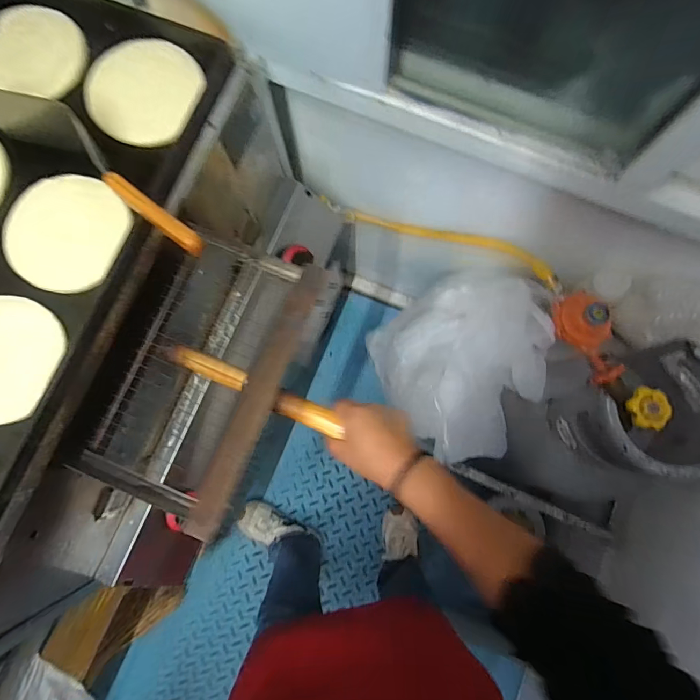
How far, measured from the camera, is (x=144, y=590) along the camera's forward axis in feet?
3.770

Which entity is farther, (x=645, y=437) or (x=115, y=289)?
(x=645, y=437)

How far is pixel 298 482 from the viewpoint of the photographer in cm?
117.5

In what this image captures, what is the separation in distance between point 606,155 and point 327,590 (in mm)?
1189

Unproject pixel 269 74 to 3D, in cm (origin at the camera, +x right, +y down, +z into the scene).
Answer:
(-9.9, -34.4, 52.0)

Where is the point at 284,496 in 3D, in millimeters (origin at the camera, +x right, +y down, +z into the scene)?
(-182, 417, 1170)

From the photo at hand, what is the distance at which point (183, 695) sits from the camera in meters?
1.157

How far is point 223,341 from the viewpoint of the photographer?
0.640 meters

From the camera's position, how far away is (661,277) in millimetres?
607

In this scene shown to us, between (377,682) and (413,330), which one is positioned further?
(413,330)

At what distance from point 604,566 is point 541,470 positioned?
0.230 meters

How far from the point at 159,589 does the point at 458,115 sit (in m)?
1.326

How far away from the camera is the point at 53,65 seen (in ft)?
1.592

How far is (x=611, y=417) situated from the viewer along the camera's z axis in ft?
1.719

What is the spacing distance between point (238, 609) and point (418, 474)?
1.080 meters

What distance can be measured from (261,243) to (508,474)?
705 millimetres

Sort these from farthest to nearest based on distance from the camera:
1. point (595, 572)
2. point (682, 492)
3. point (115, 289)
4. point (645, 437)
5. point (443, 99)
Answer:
1. point (595, 572)
2. point (645, 437)
3. point (682, 492)
4. point (443, 99)
5. point (115, 289)

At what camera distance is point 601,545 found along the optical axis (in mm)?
809

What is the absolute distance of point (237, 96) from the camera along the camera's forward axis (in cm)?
48.2

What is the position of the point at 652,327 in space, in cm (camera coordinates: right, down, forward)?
(47.5, -3.5, 61.3)

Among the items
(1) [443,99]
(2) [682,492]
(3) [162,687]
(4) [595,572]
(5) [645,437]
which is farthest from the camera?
(3) [162,687]

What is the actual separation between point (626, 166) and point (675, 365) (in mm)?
316

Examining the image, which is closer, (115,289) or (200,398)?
(115,289)
